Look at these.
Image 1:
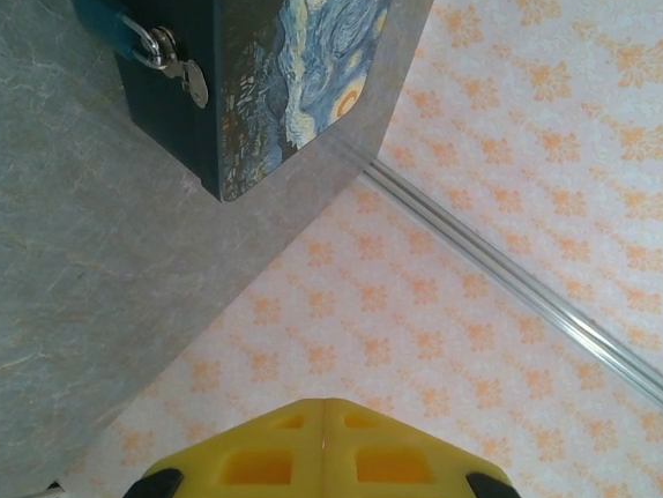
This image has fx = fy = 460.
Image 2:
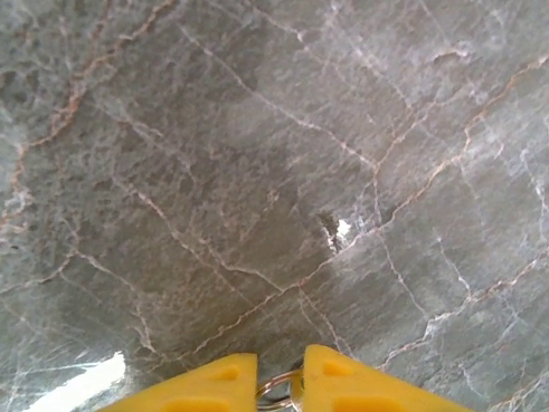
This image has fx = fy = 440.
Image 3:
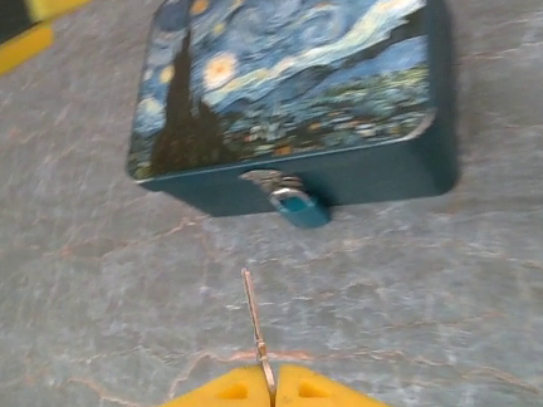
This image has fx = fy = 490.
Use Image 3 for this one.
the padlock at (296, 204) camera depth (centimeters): 27.0
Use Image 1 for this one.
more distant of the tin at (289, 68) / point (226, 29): tin at (289, 68)
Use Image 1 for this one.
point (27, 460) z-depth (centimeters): 45.5
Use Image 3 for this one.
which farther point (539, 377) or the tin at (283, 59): tin at (283, 59)
